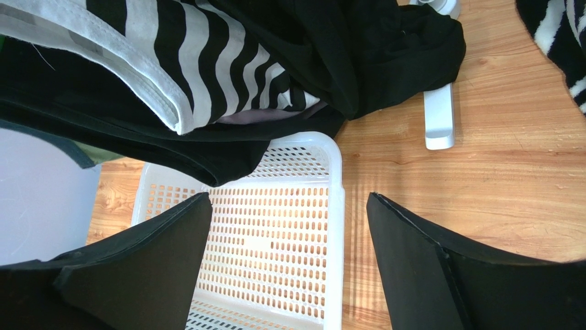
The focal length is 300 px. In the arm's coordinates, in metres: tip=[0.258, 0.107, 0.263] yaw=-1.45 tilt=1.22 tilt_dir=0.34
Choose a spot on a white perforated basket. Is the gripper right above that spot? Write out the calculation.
White perforated basket: at (269, 285)
Going straight down, the gripper lands at: (397, 226)
Error right in the image ≈ -0.188 m
Error up in the image ≈ -0.078 m
Image right, in the arm's axes = (cos(yaw), sin(yaw)) = (cos(-1.45), sin(-1.45)) = (0.121, -0.993)
Image up, in the arm's axes = (-sin(yaw), cos(yaw)) = (0.993, 0.121)
Move = error right * image right + error up * image up = -0.188 * (0.121, -0.993) + (-0.078) * (0.993, 0.121) = (-0.100, 0.177) m
Target = tip + move = (0.258, 0.107) + (-0.100, 0.177) = (0.158, 0.284) m
Distance to move = sqrt((-0.100)^2 + 0.177^2) = 0.203 m
Lined up (within 0.02 m)? 0.203 >= 0.02, so no
